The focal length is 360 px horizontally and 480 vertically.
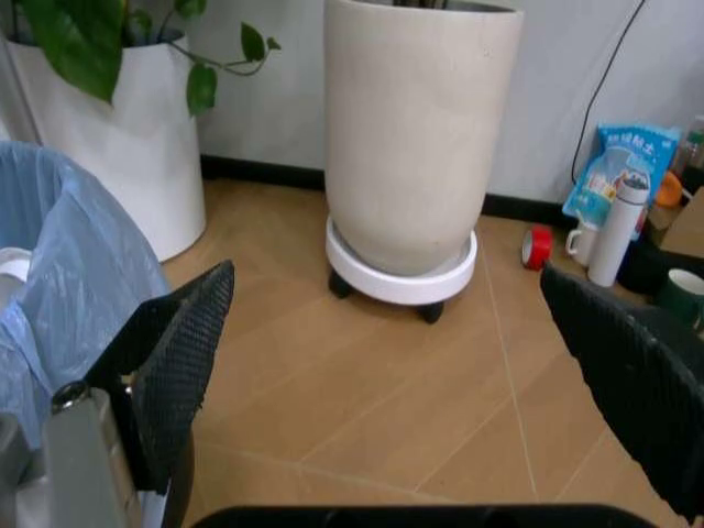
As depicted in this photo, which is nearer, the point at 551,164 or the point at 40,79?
the point at 40,79

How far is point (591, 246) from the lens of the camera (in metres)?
1.004

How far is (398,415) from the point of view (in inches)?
26.63

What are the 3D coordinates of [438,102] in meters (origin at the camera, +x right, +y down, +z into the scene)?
(0.155, -0.214, 0.612)

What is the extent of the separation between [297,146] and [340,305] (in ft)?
1.850

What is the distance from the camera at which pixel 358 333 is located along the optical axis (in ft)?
2.678

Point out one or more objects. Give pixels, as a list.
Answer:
- bin (66,276)

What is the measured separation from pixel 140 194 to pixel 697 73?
1508mm

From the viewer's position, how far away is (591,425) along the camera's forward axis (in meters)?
0.682

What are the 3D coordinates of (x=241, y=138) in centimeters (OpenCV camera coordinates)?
(-38.7, -35.2, 128.0)

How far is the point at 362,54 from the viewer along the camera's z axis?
62.1 cm

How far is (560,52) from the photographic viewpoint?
1.020m

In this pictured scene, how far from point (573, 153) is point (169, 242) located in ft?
4.016

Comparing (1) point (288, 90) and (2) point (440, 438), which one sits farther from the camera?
(1) point (288, 90)

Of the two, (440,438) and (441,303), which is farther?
(441,303)

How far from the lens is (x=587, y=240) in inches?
39.53

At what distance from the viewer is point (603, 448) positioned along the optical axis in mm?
650

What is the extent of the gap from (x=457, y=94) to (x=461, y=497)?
1.655ft
